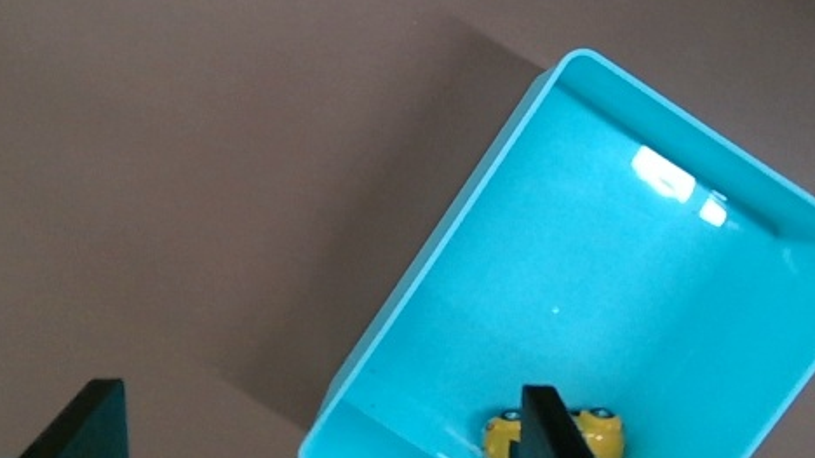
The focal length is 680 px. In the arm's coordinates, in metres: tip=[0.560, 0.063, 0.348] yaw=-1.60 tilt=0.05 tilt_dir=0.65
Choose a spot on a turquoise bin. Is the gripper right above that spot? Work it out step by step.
Turquoise bin: pixel (619, 260)
Where the gripper would land: (370, 198)
Offset right in the image ≈ 0.190 m
Offset up in the image ≈ -0.049 m
Image right, in the arm's axes = (cos(yaw), sin(yaw)) = (cos(-1.60), sin(-1.60)) = (-0.029, -1.000)
Image up, in the arm's axes = (-sin(yaw), cos(yaw)) = (1.000, -0.029)
Move = offset right * image right + offset up * image up = 0.190 * (-0.029, -1.000) + (-0.049) * (1.000, -0.029) = (-0.055, -0.189) m
New position = tip + move = (0.560, 0.063) + (-0.055, -0.189) = (0.505, -0.126) m
Distance to move = sqrt((-0.055)^2 + (-0.189)^2) = 0.197 m
Lined up (within 0.02 m)? 0.197 >= 0.02, so no
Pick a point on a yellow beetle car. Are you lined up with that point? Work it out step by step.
Yellow beetle car: pixel (599, 425)
Where the gripper would land: (370, 198)
Offset right in the image ≈ 0.170 m
Offset up in the image ≈ -0.170 m
Image right, in the arm's axes = (cos(yaw), sin(yaw)) = (cos(-1.60), sin(-1.60)) = (-0.029, -1.000)
Image up, in the arm's axes = (-sin(yaw), cos(yaw)) = (1.000, -0.029)
Move = offset right * image right + offset up * image up = 0.170 * (-0.029, -1.000) + (-0.170) * (1.000, -0.029) = (-0.175, -0.165) m
New position = tip + move = (0.560, 0.063) + (-0.175, -0.165) = (0.385, -0.102) m
Distance to move = sqrt((-0.175)^2 + (-0.165)^2) = 0.241 m
Lined up (within 0.02 m)? 0.241 >= 0.02, so no
